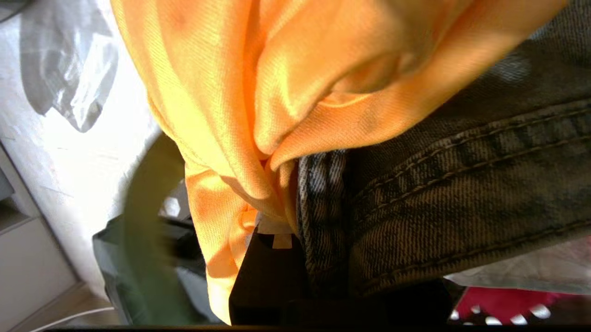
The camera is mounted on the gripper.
<question>Is it the surface at (x=64, y=205) or the surface at (x=126, y=67) that's farther from the camera?
[A] the surface at (x=126, y=67)
[B] the surface at (x=64, y=205)</question>
<answer>[B]</answer>
<question>Range to the surface at (x=139, y=96)?
[A] 29.9cm
[B] 257.2cm
[C] 61.2cm
[D] 125.5cm</question>
<answer>[C]</answer>
